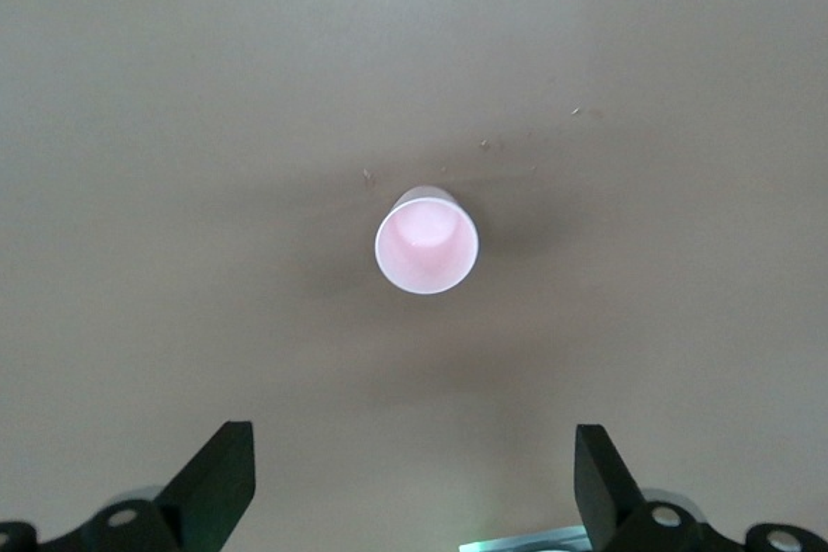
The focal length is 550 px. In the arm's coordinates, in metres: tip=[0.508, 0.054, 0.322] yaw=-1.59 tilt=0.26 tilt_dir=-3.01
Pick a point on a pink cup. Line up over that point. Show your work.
Pink cup: at (426, 239)
Where the gripper would land: (423, 195)
Error right in the image ≈ 0.001 m
Error up in the image ≈ -0.058 m
Image right, in the arm's axes = (cos(yaw), sin(yaw)) = (cos(-1.59), sin(-1.59)) = (-0.019, -1.000)
Image up, in the arm's axes = (-sin(yaw), cos(yaw)) = (1.000, -0.019)
Move = error right * image right + error up * image up = 0.001 * (-0.019, -1.000) + (-0.058) * (1.000, -0.019) = (-0.058, 0.000) m
New position = tip + move = (0.508, 0.054) + (-0.058, 0.000) = (0.450, 0.054) m
Length of the move = sqrt((-0.058)^2 + 0.000^2) = 0.058 m
Lined up before moving (within 0.02 m)? 0.058 >= 0.02, so no
